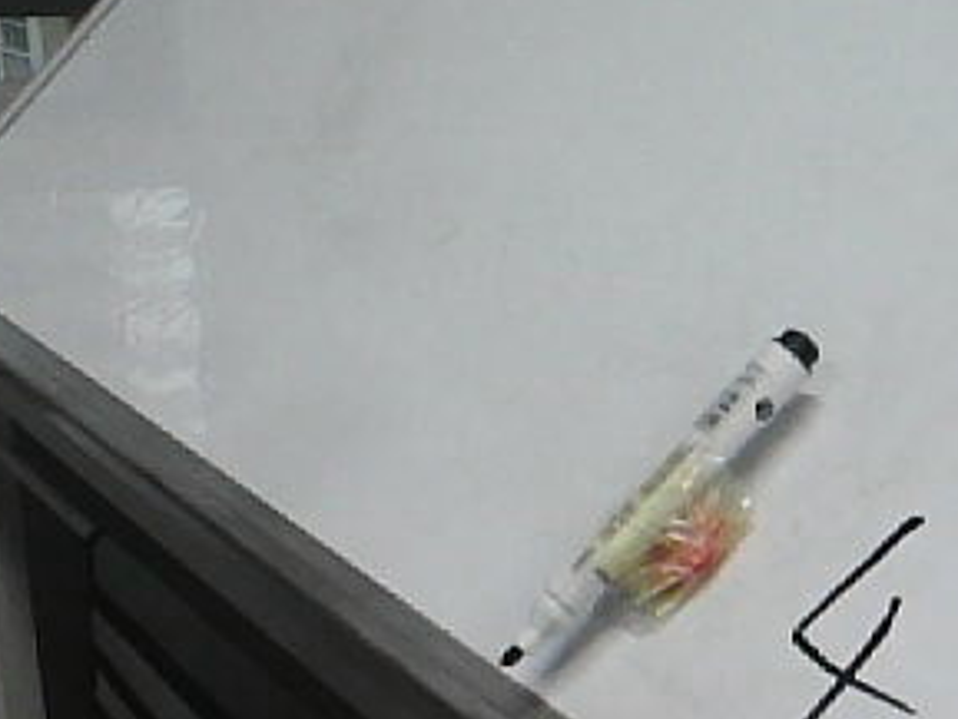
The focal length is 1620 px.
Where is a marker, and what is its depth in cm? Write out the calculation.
Pixel: (777, 376)
Opposite edges: (532, 656), (812, 341)
Size in pixels = √((812 − 532)² + (656 − 341)²) = 421 px
Real size ≈ 12.6 cm
Depth = focal length × real size / size in pixels = 1620 × 12.6 / 421 = 48.5 cm
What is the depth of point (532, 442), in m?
0.545
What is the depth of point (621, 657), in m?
0.473
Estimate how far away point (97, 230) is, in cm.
79.1
